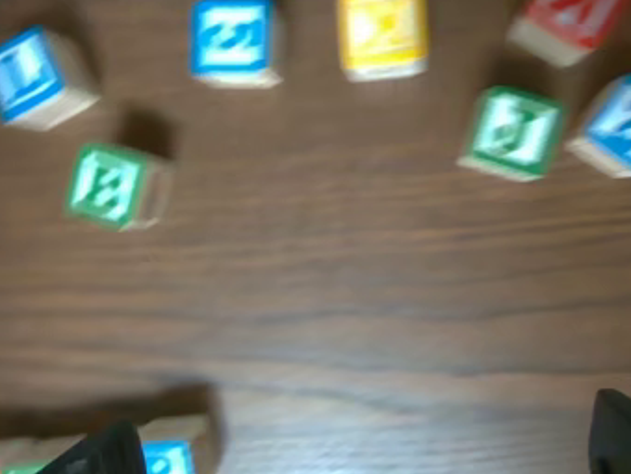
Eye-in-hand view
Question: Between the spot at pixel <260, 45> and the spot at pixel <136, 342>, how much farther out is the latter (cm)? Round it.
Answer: 5cm

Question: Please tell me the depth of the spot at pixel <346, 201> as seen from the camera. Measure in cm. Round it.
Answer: 28cm

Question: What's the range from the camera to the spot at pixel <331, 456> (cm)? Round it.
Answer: 28cm

